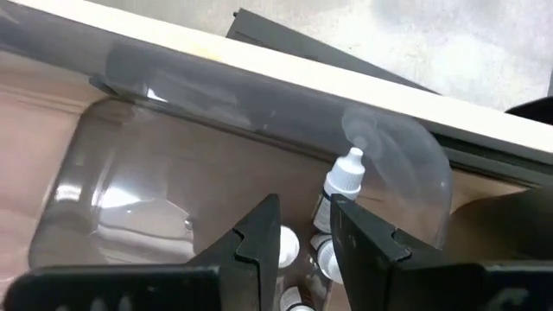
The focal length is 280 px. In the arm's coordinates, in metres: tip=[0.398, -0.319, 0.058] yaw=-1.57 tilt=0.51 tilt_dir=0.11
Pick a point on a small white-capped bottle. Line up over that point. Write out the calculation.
Small white-capped bottle: pixel (344, 176)
Going straight down, the gripper lands at: (305, 202)
Error right in the picture ~ 0.018 m
Error up in the picture ~ 0.013 m
Picture right, in the arm's axes = (cos(yaw), sin(yaw)) = (cos(-1.57), sin(-1.57)) = (0.001, -1.000)
Picture up, in the arm's axes = (-sin(yaw), cos(yaw)) = (1.000, 0.001)
Move = error right * picture right + error up * picture up = 0.018 * (0.001, -1.000) + 0.013 * (1.000, 0.001) = (0.013, -0.018) m
Goal = tip + move = (0.398, -0.319) + (0.013, -0.018) = (0.411, -0.337) m
Distance to move = sqrt(0.013**2 + (-0.018)**2) = 0.022 m
Lined up before moving (within 0.02 m)? 0.022 >= 0.02, so no
